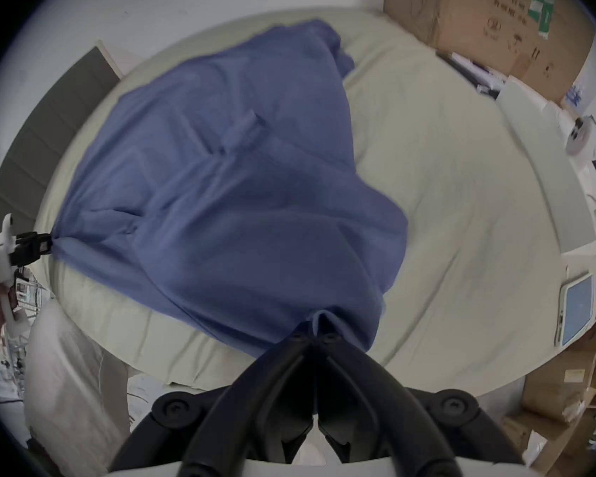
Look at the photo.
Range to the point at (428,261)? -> 0.119m
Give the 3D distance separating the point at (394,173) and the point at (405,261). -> 0.071m
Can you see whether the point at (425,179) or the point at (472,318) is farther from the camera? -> the point at (425,179)
